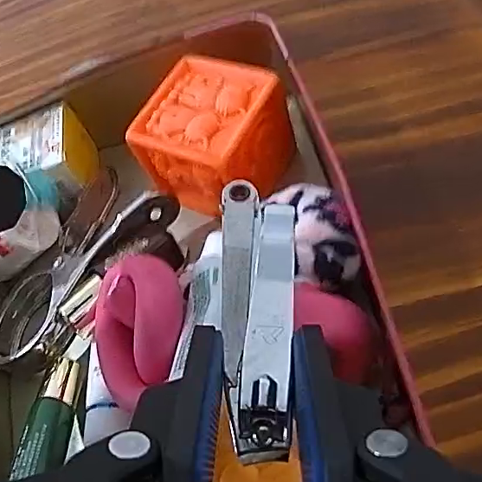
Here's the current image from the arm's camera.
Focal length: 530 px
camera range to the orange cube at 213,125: 220 mm
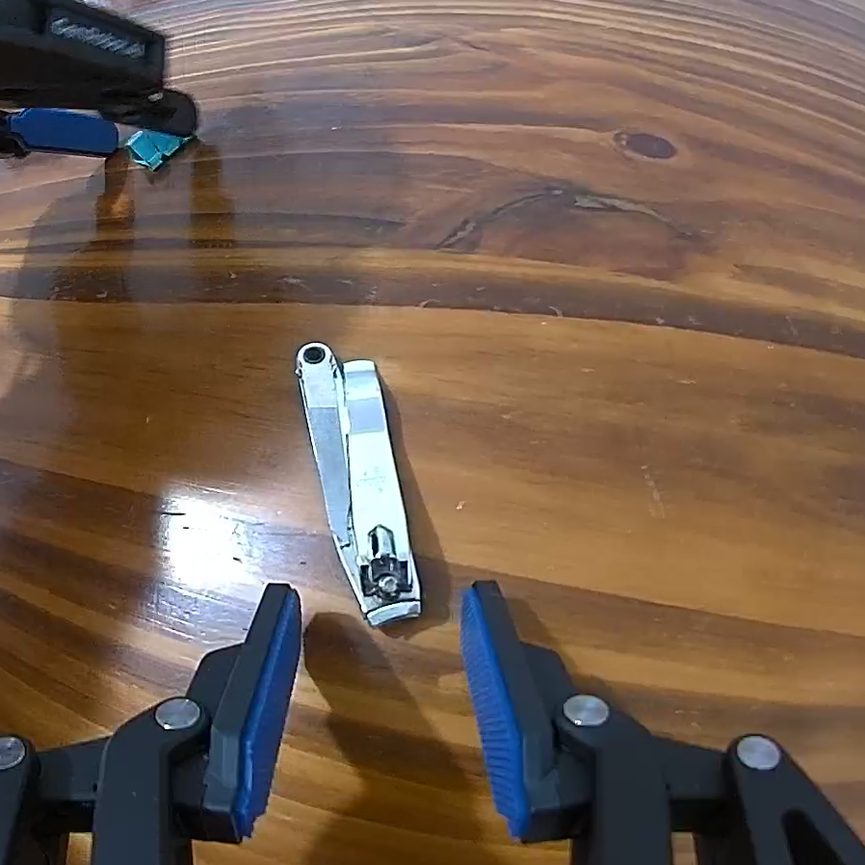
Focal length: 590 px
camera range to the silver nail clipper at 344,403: 148 mm
